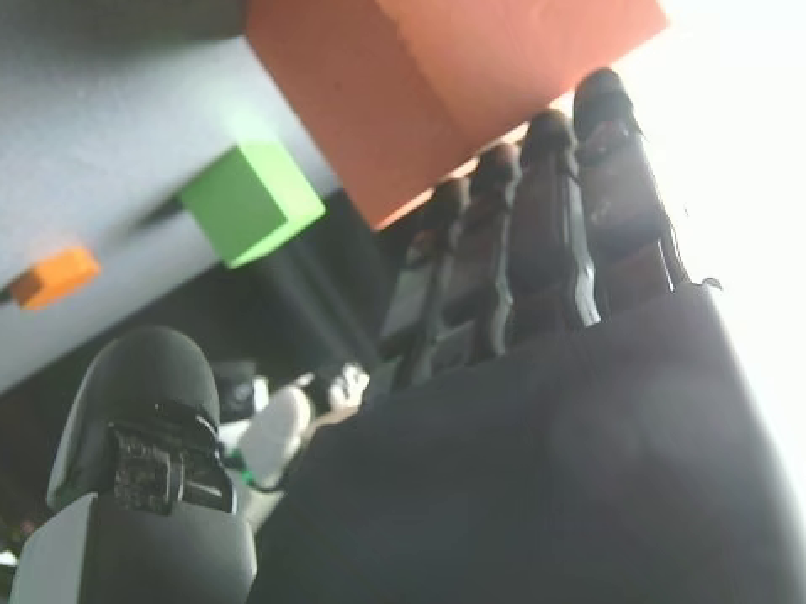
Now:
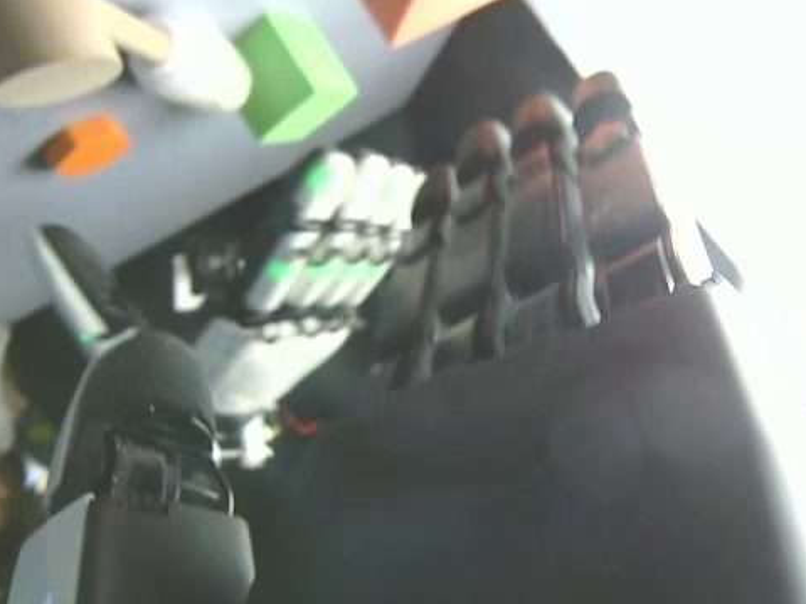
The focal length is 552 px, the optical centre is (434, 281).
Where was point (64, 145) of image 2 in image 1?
[31, 282]
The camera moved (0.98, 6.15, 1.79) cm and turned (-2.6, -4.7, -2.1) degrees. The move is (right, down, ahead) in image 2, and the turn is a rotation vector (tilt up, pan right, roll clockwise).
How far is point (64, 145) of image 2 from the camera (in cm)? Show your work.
Match in image 1: (31, 282)
Lens distortion: small
Corrected for the turn = (31, 282) rotated by (2.6, 4.7, 2.1) degrees = (97, 244)
Shift in y = 244 - 145 = 99 px
Pixels from centre = 244 - 281 = -37 px
Depth = (focal length · move down - pixels from centre · move ahead) / shift = (552 · 6.15 - (-37) · 1.79) / 99 = (3394.8 - (-66.23)) / 99 = 3461.03 / 99 = 35.0 cm
